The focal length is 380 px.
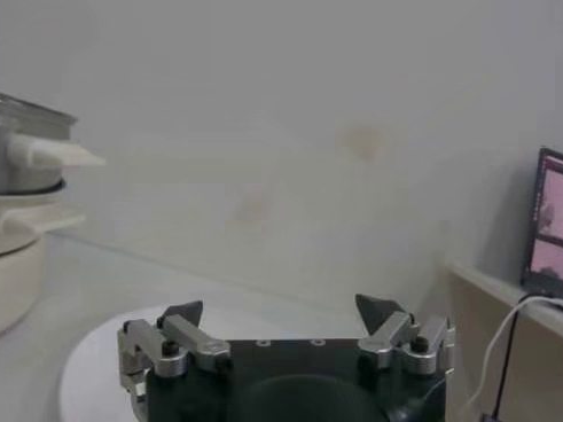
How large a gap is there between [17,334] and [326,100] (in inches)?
21.89

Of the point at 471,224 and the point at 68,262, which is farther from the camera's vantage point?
the point at 471,224

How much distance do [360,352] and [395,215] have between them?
1.924 ft

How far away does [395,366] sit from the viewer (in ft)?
0.51

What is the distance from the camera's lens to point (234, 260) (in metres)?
0.69

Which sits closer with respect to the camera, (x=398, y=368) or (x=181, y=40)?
(x=398, y=368)

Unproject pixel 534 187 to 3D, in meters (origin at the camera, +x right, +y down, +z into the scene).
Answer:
(0.452, -0.042, 0.692)

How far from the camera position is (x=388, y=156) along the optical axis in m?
0.69

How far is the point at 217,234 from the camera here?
0.68m

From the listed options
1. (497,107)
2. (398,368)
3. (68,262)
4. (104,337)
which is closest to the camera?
(398,368)

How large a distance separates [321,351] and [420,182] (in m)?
0.61

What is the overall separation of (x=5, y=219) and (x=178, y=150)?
382 millimetres

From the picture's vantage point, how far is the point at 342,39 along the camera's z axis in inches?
25.69

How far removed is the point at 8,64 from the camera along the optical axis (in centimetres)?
62.0

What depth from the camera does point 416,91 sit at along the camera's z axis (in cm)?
68.1

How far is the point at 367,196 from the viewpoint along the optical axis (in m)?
0.70

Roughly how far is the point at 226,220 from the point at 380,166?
11.61 inches

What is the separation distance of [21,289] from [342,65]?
573mm

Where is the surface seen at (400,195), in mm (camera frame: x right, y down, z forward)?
(219, -28, 709)

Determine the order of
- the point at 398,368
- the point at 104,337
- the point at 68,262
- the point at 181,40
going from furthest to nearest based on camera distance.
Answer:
the point at 181,40, the point at 68,262, the point at 104,337, the point at 398,368

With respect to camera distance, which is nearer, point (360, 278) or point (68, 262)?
point (68, 262)

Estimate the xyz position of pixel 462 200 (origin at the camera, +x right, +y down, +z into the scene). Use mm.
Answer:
(340, -20, 726)

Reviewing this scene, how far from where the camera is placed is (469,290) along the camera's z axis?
2.393 ft
